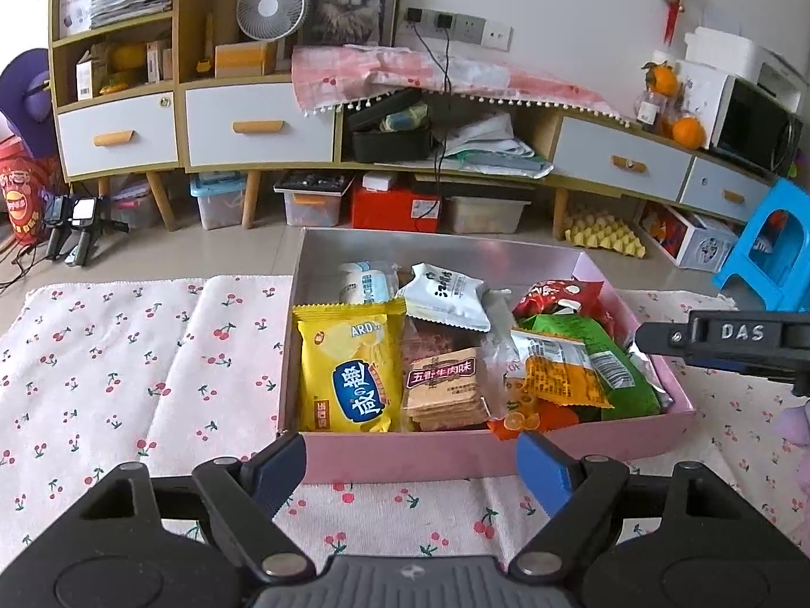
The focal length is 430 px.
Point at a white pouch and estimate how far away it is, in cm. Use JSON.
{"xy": [443, 295], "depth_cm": 28.4}
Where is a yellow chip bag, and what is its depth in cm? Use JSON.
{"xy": [348, 366], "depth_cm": 22.1}
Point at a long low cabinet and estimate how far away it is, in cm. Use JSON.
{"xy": [257, 129], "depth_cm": 87.1}
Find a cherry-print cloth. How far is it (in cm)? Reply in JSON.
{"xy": [124, 384], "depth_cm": 24.7}
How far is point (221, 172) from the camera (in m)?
0.974
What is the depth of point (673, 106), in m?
1.012
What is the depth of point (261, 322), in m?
0.309
